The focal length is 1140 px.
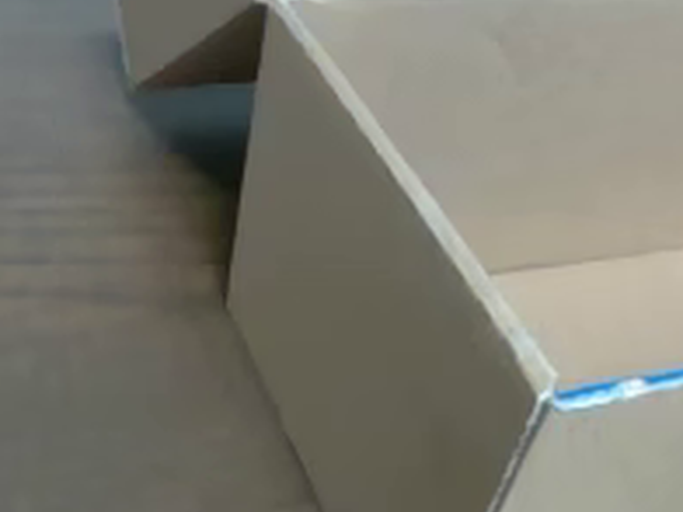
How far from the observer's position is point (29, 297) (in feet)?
1.07

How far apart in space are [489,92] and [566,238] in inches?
2.86

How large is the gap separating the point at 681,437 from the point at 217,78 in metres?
0.20

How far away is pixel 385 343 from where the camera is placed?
236mm

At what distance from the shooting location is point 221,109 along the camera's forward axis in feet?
1.38

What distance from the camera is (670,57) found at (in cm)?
34.3

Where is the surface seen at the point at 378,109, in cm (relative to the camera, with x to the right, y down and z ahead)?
(0.9, -3.8, 31.2)

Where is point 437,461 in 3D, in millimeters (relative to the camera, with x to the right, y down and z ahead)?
(19, 41, 222)

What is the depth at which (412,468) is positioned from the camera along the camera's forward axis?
0.23 m

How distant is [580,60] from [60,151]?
0.17m

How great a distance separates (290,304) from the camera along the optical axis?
0.29m

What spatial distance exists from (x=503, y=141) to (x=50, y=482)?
16.2cm

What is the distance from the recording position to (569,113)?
0.34 m

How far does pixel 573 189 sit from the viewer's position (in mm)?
363

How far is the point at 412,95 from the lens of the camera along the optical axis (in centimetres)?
31.4

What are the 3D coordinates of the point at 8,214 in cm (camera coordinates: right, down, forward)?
(-10.4, -1.3, 35.2)
